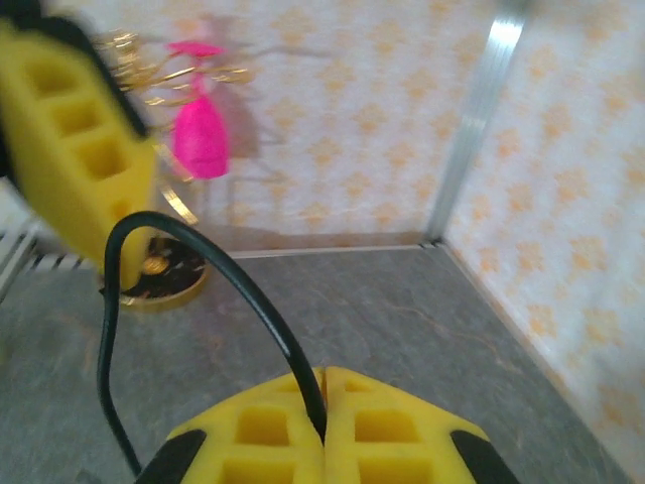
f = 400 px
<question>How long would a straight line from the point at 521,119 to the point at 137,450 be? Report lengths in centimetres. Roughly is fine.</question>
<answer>roughly 67 centimetres</answer>
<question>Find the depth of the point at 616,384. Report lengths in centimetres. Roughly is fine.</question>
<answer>roughly 47 centimetres</answer>
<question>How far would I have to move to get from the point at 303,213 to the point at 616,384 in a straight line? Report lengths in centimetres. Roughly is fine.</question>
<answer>roughly 52 centimetres</answer>
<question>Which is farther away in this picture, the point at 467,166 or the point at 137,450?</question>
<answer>the point at 467,166</answer>
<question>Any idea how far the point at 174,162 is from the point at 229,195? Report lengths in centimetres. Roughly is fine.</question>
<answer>roughly 13 centimetres</answer>
